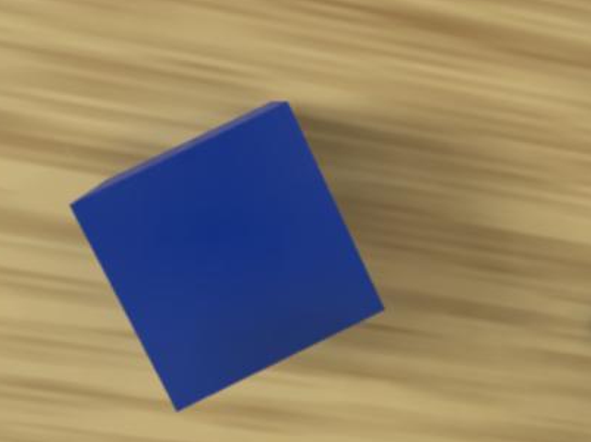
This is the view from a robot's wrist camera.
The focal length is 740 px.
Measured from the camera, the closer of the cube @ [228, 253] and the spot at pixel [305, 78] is the cube @ [228, 253].
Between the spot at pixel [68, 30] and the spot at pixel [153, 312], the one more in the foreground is the spot at pixel [153, 312].
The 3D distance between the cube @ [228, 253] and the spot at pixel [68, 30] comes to 84 mm.
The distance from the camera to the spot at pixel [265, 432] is 222 mm.
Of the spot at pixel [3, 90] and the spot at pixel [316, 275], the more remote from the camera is the spot at pixel [3, 90].
